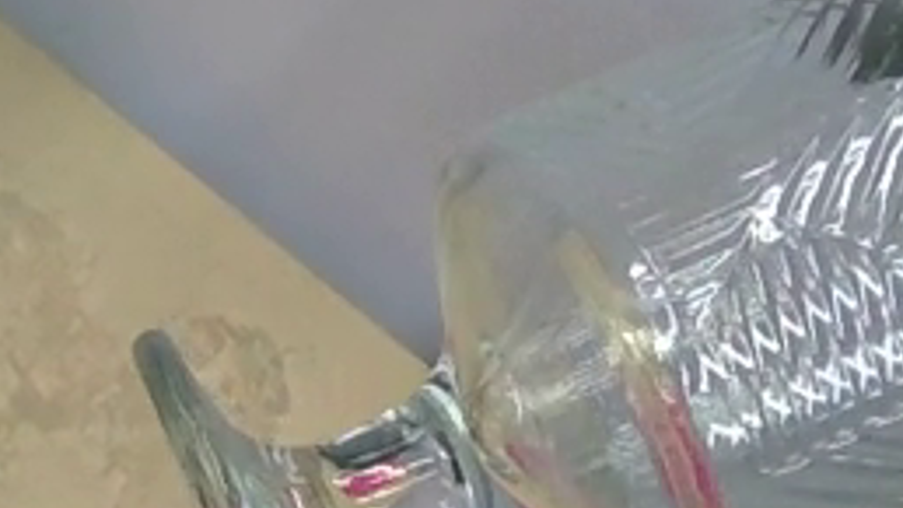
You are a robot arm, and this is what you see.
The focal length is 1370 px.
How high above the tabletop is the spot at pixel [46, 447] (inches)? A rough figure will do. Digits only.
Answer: 0
